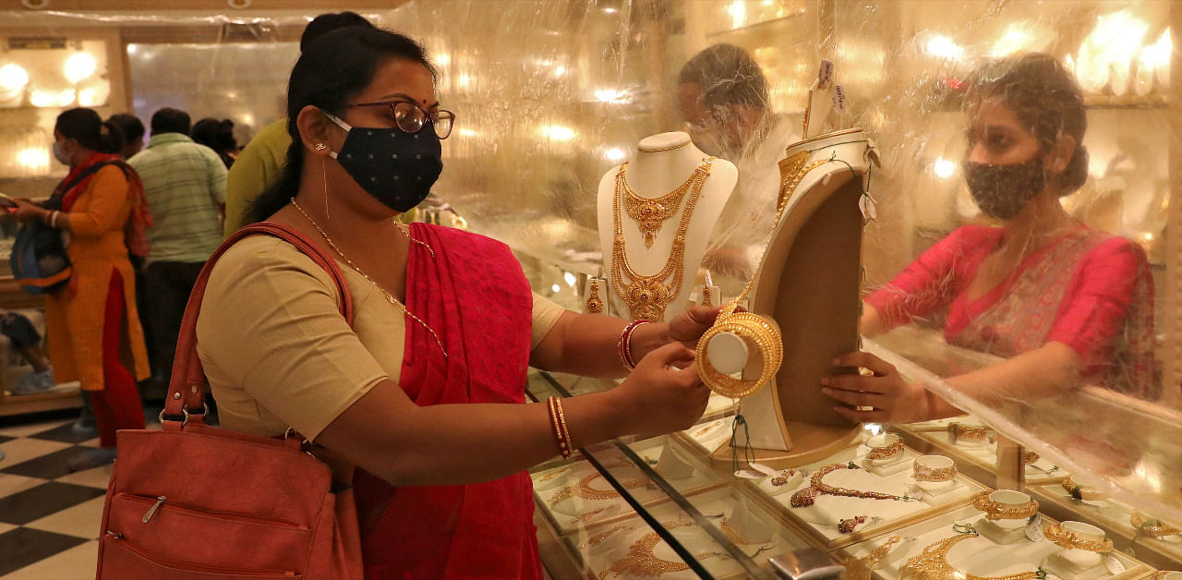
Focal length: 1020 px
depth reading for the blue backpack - 339 cm
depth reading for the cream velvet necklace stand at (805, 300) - 133 cm
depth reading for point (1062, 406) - 105 cm
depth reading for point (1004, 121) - 109 cm
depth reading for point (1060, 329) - 105 cm
